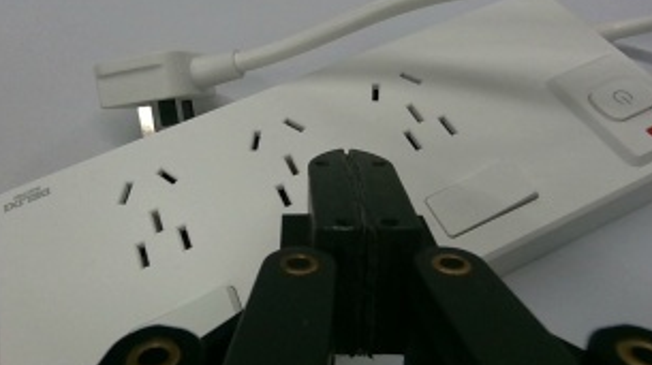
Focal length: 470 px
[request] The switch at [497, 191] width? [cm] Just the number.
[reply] 1.3
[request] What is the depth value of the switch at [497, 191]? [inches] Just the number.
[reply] 5.2
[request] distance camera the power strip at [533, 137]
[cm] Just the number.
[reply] 14.1
